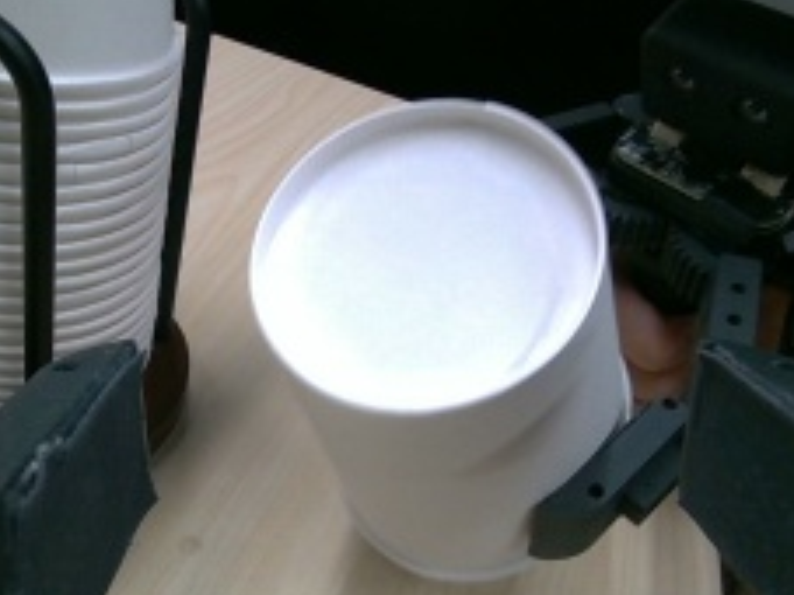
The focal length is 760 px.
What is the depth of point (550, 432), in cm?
12.3
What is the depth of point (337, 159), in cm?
12.5
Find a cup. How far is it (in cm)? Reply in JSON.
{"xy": [431, 299], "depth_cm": 11.2}
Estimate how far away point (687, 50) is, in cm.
17.2
